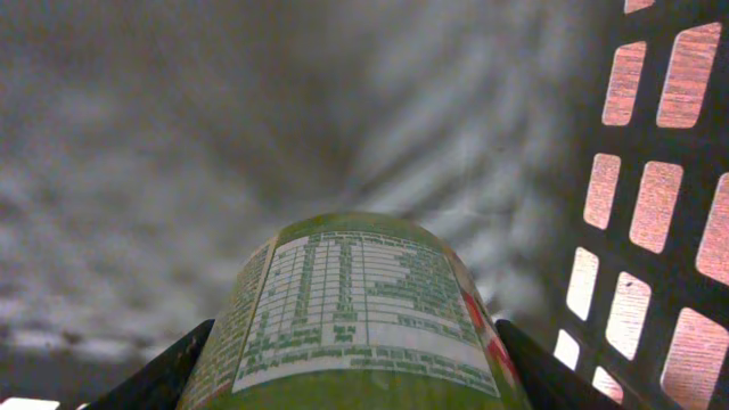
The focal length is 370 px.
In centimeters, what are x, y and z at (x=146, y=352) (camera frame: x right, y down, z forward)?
(-10.9, 7.6, 18.6)

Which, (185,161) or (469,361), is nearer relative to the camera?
(469,361)

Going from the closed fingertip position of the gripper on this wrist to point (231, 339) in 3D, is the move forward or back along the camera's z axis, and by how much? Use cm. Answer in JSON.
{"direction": "back", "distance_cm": 2.8}

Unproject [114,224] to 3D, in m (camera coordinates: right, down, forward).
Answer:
(-0.115, 0.010, 0.171)

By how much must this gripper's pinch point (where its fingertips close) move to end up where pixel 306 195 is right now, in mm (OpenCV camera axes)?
(-24, -39, 68)

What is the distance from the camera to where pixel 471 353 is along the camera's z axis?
2.43 inches

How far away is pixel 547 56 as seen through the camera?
0.466 feet

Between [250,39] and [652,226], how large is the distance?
154mm

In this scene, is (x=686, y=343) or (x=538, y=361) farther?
(x=686, y=343)

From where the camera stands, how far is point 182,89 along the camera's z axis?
0.154 metres

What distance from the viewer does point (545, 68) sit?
144 mm

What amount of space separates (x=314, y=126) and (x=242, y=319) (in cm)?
10.1

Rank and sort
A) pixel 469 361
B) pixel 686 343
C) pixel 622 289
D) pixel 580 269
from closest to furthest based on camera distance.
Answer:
pixel 469 361 < pixel 686 343 < pixel 622 289 < pixel 580 269

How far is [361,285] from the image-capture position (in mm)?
67

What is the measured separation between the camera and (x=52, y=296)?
7.15 inches

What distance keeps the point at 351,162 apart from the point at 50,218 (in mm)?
144

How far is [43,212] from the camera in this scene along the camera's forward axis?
0.171 meters

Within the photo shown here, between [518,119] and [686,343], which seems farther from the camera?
[518,119]

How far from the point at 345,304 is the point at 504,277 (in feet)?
0.409

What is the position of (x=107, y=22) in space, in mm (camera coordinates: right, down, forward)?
(-104, -74, 149)

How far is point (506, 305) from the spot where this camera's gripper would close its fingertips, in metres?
0.103

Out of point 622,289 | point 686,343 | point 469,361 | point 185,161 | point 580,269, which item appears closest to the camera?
point 469,361

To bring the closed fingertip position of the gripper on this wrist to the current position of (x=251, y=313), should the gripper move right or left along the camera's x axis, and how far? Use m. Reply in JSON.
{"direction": "left", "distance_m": 0.020}

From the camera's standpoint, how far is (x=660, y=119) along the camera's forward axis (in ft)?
0.345

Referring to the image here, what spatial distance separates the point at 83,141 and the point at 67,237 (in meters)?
0.048

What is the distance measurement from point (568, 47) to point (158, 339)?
22.5 centimetres

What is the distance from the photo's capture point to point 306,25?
0.478 ft
